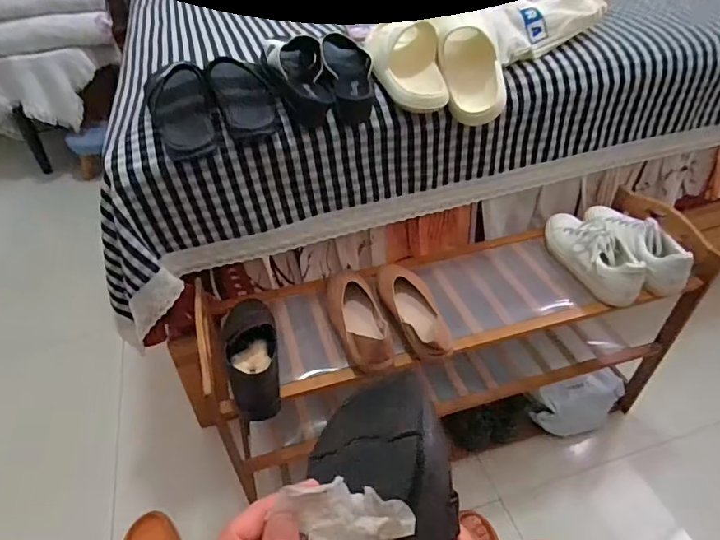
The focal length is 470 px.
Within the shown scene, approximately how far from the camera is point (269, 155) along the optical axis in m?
0.757

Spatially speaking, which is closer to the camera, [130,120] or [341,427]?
[341,427]

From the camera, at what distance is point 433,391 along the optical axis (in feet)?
3.030

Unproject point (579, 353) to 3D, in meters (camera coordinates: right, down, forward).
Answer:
(0.450, 0.172, 0.995)

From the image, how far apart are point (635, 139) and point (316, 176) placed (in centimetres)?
69.0

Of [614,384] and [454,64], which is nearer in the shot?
[454,64]

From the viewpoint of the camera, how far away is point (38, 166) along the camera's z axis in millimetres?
2090

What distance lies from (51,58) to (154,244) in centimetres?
148.5

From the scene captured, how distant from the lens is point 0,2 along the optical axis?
166.2 cm

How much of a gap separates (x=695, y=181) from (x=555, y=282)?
561 mm

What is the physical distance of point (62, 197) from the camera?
2036mm

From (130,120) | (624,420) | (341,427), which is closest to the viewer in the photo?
(341,427)

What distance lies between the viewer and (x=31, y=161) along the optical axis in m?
2.093

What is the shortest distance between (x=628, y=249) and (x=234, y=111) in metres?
0.715

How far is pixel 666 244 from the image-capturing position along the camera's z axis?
34.00 inches

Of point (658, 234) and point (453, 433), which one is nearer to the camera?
point (658, 234)

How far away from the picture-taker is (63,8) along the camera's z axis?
1.803 meters

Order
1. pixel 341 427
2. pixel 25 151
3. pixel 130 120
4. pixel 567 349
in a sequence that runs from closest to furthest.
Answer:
pixel 341 427, pixel 130 120, pixel 567 349, pixel 25 151

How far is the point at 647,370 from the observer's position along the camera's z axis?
105.6cm

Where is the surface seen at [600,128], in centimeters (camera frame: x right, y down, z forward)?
(47.3, -27.9, 95.8)

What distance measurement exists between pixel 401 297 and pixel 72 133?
1.817 m

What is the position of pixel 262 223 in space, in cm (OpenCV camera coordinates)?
(-17.0, -8.1, 81.1)

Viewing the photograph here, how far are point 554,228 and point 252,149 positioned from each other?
0.608 m
